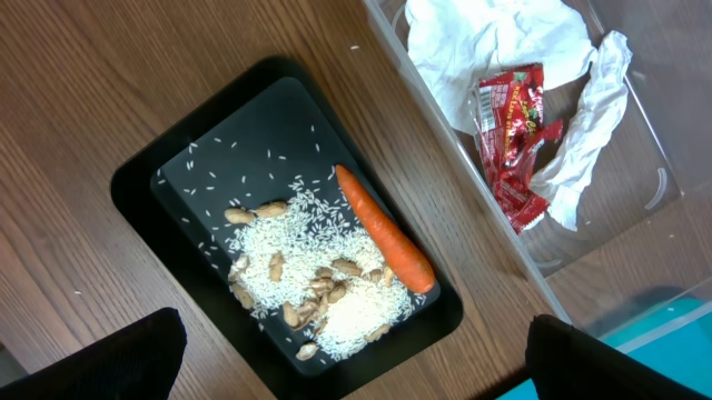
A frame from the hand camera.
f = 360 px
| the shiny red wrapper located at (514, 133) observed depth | 29.4 centimetres |
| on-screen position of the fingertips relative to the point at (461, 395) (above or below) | above |
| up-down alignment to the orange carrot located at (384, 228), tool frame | 8.7 centimetres down |
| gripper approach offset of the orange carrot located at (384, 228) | 20.1 centimetres |
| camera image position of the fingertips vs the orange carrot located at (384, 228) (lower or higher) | lower |
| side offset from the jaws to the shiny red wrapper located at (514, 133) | 12.8 centimetres right |
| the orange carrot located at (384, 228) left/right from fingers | 2.3 centimetres right |
